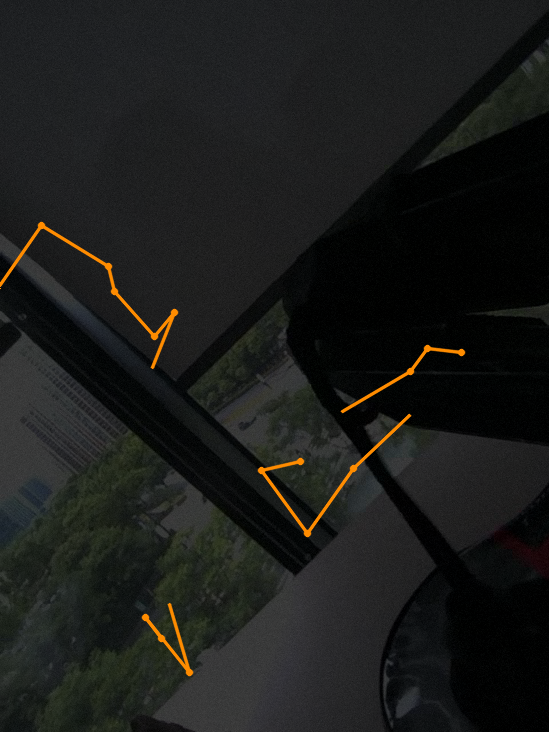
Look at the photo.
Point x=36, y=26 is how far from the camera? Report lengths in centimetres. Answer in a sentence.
The scene depth at point x=36, y=26 is 57.3 cm.
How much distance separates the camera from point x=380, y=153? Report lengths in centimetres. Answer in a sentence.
From the lens, point x=380, y=153 is about 65.1 cm away.
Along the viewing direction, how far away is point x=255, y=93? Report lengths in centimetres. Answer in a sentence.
Point x=255, y=93 is at a depth of 61.6 cm.
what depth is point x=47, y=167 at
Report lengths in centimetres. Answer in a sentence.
The camera's distance to point x=47, y=167 comes out to 61.7 cm.
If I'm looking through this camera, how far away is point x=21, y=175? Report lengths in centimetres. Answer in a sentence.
The image puts point x=21, y=175 at a depth of 61.5 cm.
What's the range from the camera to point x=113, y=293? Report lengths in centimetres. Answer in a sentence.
Measured from the camera, point x=113, y=293 is 67.3 cm away.
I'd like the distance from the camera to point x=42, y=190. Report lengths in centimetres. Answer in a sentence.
Relative to the camera, point x=42, y=190 sits at a depth of 62.4 cm.
